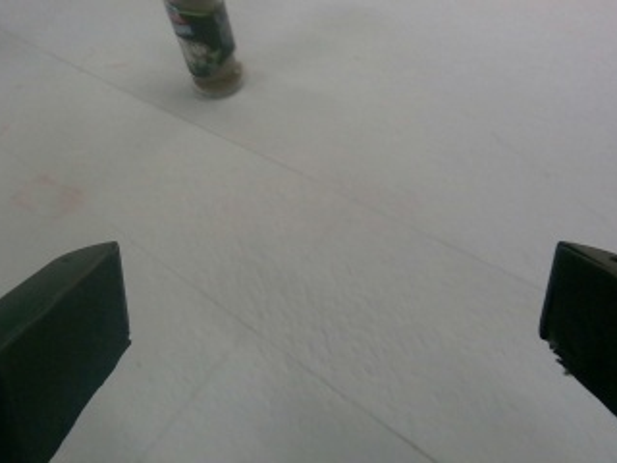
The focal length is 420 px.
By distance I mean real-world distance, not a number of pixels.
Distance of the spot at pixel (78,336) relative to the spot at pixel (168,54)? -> 13.1 inches
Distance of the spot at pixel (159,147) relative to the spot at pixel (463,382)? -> 9.1 inches
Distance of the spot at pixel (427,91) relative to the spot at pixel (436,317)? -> 6.4 inches
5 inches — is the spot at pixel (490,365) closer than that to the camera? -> No
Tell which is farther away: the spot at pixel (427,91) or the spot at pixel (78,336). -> The spot at pixel (427,91)
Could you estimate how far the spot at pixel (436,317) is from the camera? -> 7.7 inches
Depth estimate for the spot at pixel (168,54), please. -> 13.6 inches
